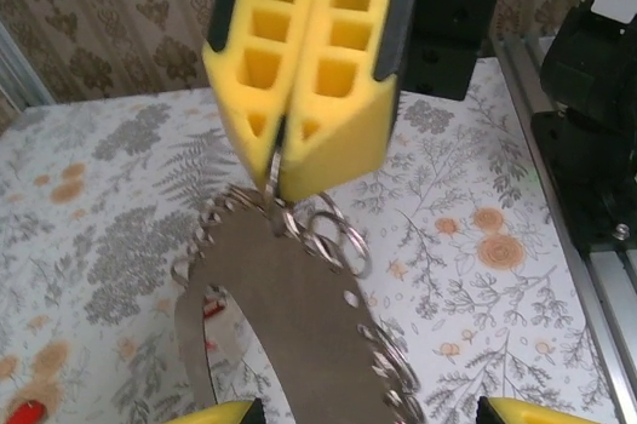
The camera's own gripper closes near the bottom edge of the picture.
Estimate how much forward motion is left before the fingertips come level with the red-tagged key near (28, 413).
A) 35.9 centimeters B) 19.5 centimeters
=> B) 19.5 centimeters
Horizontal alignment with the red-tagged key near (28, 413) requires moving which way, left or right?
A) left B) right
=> A) left
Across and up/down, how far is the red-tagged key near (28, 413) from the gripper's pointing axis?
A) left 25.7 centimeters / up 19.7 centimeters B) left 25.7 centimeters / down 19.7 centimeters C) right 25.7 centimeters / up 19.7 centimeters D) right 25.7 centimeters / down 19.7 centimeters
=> B) left 25.7 centimeters / down 19.7 centimeters
